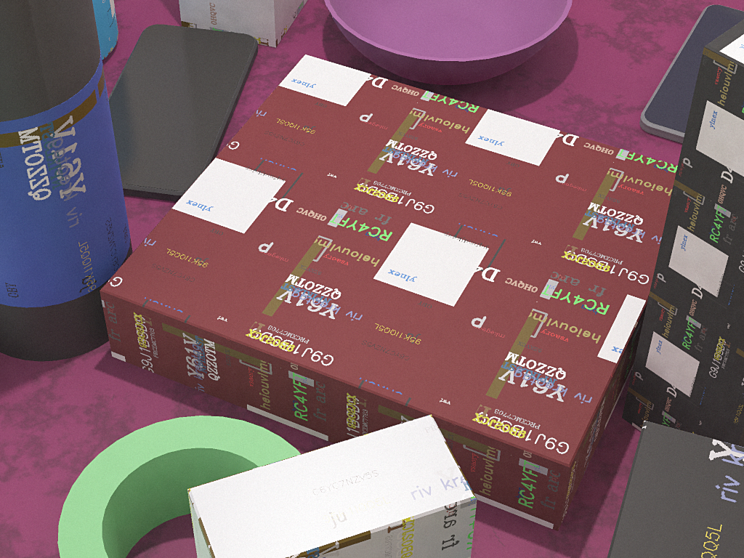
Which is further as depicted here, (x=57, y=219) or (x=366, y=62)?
(x=366, y=62)

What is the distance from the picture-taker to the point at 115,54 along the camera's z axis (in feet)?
2.88

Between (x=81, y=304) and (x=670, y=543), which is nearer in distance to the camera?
(x=670, y=543)

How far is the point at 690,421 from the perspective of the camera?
0.63 m

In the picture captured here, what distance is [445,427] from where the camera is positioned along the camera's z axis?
0.61 meters

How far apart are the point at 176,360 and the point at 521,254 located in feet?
0.59

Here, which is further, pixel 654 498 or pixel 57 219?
pixel 57 219

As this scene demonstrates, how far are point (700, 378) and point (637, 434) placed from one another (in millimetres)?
64

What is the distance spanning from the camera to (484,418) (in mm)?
608

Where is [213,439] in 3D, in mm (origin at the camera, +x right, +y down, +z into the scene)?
(-70, 70, 600)

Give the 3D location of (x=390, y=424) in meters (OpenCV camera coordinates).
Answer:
(0.009, 0.067, 0.628)

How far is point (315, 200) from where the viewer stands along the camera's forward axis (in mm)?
708

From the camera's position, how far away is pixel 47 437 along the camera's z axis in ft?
2.17

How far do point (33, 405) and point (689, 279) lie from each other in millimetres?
322

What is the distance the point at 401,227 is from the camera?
0.69 metres

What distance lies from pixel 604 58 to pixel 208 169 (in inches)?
11.67

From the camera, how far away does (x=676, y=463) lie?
17.07 inches

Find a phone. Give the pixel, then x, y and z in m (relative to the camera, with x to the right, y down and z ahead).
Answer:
(176, 105), at (-0.119, -0.105, 0.829)
